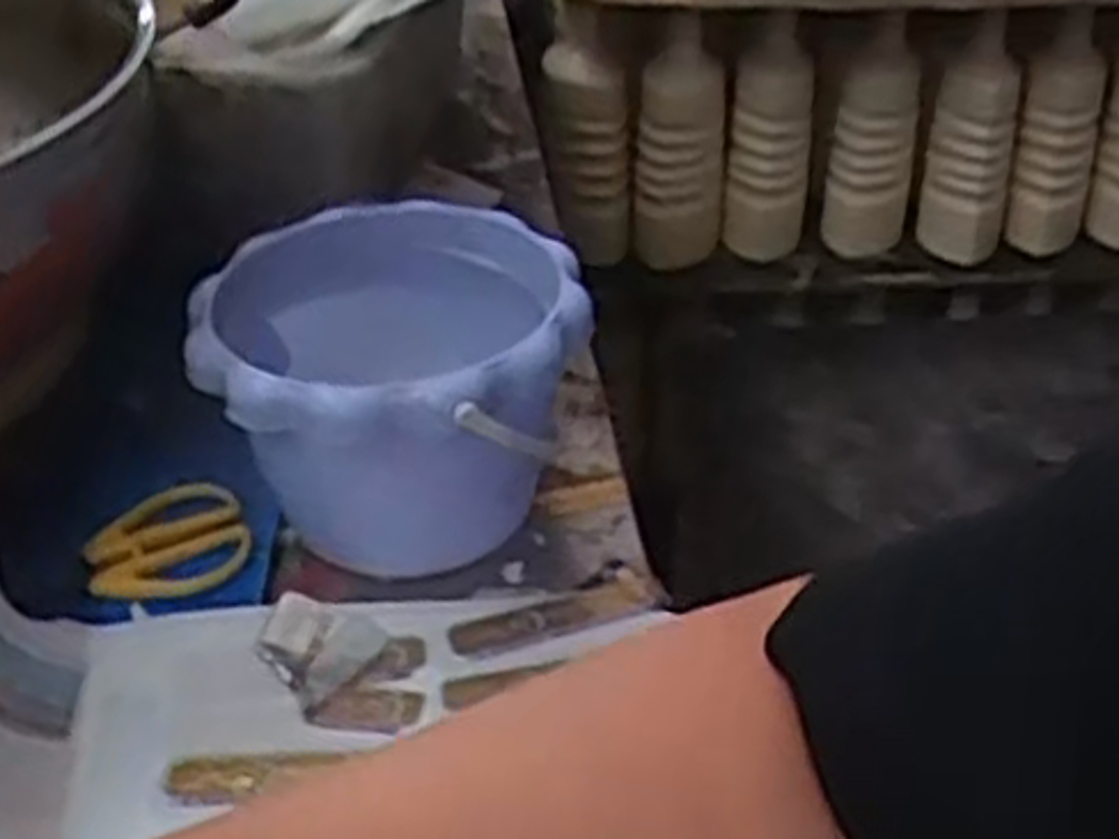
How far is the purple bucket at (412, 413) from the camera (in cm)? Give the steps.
Endpoints: (182, 346), (585, 346)
True size ≈ 17.2 cm
Apparent size = 585 - 182 = 403 px
Focal length ≈ 1550 px
Depth = focal length * true size / apparent size = 1550 * 17.2 / 403 = 66.2 cm
